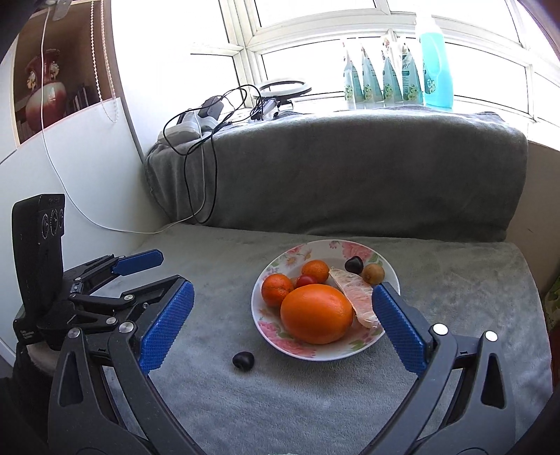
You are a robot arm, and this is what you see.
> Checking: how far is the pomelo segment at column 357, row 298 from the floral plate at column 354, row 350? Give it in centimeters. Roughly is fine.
approx. 6 centimeters
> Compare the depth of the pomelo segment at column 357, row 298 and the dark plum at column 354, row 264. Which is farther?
the dark plum
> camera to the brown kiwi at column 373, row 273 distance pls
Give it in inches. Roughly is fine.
approx. 9 inches
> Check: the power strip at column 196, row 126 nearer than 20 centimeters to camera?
no
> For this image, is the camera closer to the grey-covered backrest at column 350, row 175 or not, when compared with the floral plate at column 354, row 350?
no
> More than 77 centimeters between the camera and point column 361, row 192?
no
